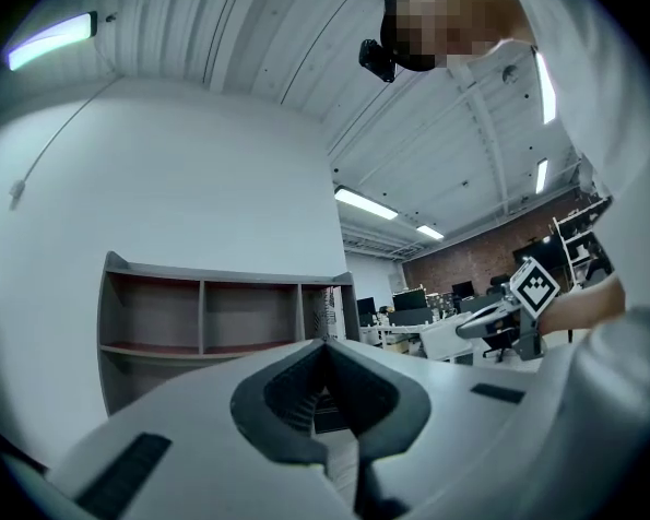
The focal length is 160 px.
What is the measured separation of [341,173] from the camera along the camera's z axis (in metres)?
2.156

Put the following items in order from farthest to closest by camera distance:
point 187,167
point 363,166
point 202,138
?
point 363,166, point 202,138, point 187,167

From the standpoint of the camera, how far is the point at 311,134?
3.912 ft

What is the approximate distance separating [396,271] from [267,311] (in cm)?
584.6

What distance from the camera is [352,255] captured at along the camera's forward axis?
15.997ft

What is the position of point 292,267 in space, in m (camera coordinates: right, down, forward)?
(-0.146, 0.032, 0.725)

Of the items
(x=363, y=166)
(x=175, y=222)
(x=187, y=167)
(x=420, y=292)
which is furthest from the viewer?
(x=420, y=292)

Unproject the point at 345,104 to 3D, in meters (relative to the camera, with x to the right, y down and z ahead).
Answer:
(0.213, -1.544, 1.249)

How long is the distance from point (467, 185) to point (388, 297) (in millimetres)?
3864

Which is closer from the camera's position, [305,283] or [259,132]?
[305,283]

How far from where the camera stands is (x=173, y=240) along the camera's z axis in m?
0.474

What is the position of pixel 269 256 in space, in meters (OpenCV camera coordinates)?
(-0.237, -0.016, 0.679)

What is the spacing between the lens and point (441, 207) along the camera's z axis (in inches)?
123.12

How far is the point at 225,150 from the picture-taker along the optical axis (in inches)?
27.50

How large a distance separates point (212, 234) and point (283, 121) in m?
1.120

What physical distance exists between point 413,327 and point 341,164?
2.756m

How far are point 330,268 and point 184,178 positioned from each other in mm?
820

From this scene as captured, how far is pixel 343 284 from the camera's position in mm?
691

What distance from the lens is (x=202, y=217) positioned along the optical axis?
559mm

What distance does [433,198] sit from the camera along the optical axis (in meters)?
2.825

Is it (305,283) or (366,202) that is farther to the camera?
(366,202)

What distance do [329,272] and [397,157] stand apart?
208.3 centimetres
